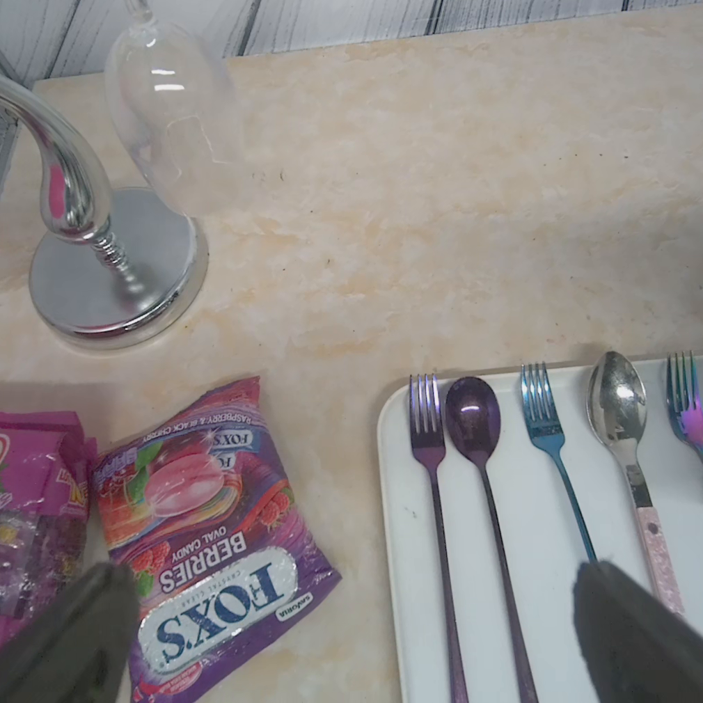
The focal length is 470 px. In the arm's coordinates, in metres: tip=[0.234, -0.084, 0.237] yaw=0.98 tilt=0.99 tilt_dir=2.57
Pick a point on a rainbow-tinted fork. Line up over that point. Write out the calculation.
Rainbow-tinted fork: pixel (688, 417)
Going straight down, the gripper lands at: (344, 585)
Offset right in the image ≈ 0.234 m
Offset up in the image ≈ 0.093 m
Image right, in the arm's axes = (cos(yaw), sin(yaw)) = (cos(0.98), sin(0.98)) = (0.557, 0.830)
Image up, in the arm's axes = (-sin(yaw), cos(yaw)) = (-0.830, 0.557)
Move = offset right × image right + offset up × image up = 0.234 × (0.557, 0.830) + 0.093 × (-0.830, 0.557) = (0.053, 0.246) m
New position = tip + move = (0.234, -0.084) + (0.053, 0.246) = (0.287, 0.162) m
Length of the move = √(0.053² + 0.246²) = 0.252 m
Already lined up (within 0.02 m)? 0.252 ≥ 0.02, so no
